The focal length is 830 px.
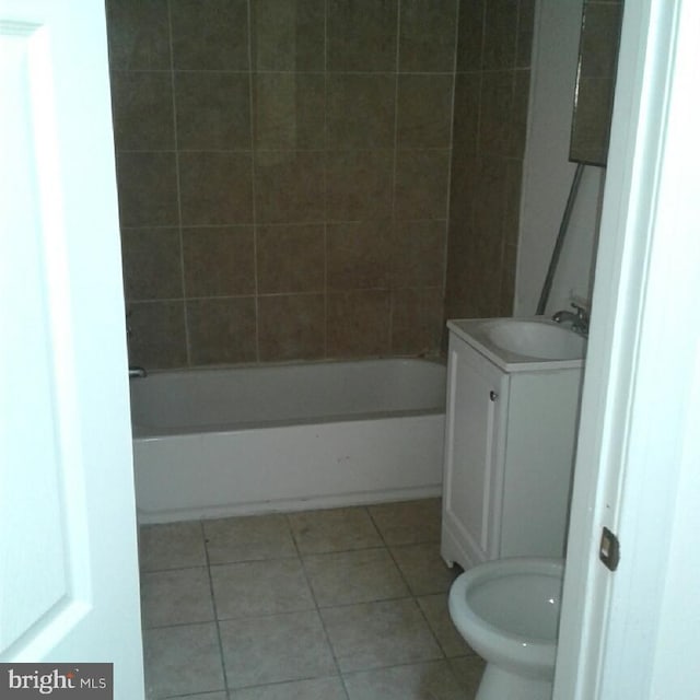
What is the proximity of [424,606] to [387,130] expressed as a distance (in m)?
2.13

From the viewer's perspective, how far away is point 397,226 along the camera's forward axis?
12.7ft

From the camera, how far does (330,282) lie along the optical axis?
389 cm

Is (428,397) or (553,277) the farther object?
(428,397)

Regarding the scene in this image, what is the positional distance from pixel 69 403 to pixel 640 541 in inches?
29.0

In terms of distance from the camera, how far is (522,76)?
3.03m

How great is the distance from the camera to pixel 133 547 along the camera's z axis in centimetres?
109

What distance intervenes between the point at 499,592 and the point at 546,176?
1.53 metres

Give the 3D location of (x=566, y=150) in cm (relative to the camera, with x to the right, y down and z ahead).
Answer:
(73, -68, 280)

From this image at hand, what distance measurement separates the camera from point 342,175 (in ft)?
12.3

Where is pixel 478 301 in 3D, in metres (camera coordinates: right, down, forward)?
(0.56, -0.21, 3.58)

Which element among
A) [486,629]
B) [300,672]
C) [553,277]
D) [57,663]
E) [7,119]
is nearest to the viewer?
[7,119]

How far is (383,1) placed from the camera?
3576 millimetres

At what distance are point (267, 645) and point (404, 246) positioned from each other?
6.84 ft

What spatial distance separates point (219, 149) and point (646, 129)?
286cm

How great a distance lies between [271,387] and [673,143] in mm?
3075

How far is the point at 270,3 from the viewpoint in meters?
3.46

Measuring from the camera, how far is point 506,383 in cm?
232

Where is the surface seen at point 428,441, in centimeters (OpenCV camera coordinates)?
(31, 36, 328)

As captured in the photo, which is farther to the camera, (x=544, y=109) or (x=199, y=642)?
(x=544, y=109)

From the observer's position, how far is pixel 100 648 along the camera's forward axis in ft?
3.43

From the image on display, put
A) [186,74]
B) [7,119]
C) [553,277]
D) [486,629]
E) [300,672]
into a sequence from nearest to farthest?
[7,119], [486,629], [300,672], [553,277], [186,74]

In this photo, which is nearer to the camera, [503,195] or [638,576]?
[638,576]
